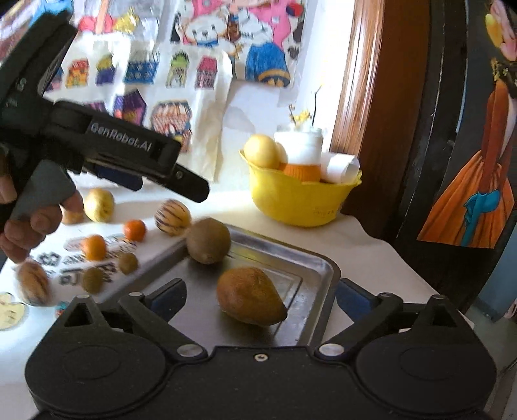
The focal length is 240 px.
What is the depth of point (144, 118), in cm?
34.8
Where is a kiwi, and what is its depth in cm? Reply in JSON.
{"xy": [208, 240], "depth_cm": 27.4}
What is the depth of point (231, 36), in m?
0.341
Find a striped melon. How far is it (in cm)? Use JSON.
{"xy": [172, 216], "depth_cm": 31.2}
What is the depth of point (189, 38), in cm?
31.2
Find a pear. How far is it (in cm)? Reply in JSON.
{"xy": [248, 295], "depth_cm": 20.2}
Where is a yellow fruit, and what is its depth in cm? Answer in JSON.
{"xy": [98, 205], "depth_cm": 29.9}
